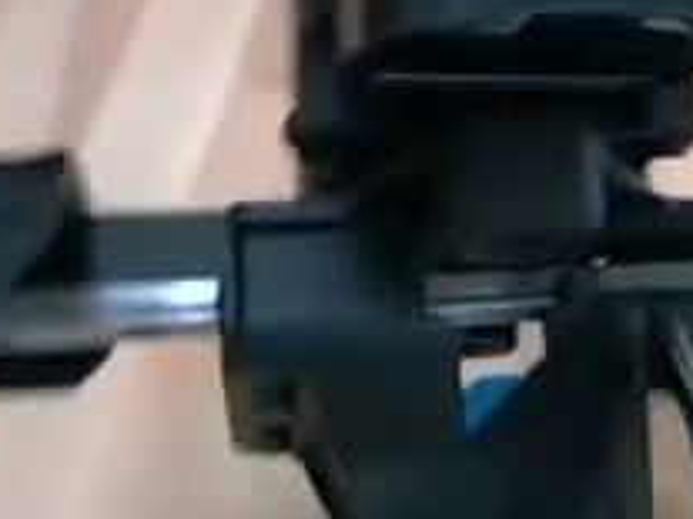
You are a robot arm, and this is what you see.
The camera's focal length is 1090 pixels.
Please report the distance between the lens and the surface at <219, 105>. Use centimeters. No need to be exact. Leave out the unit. 47
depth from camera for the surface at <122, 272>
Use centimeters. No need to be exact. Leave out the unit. 15
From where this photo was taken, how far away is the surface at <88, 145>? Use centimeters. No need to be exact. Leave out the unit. 45
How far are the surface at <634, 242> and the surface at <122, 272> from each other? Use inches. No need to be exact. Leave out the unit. 3
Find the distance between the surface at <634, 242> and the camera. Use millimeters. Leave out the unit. 157
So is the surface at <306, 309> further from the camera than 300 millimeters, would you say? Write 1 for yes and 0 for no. 0
